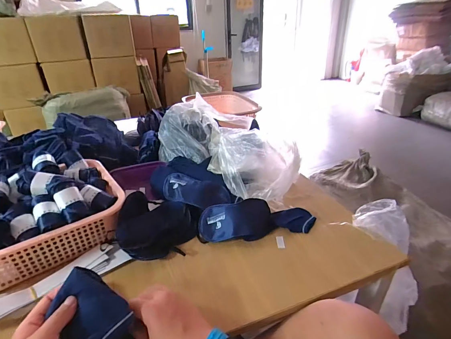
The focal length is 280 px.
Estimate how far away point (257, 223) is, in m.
0.61
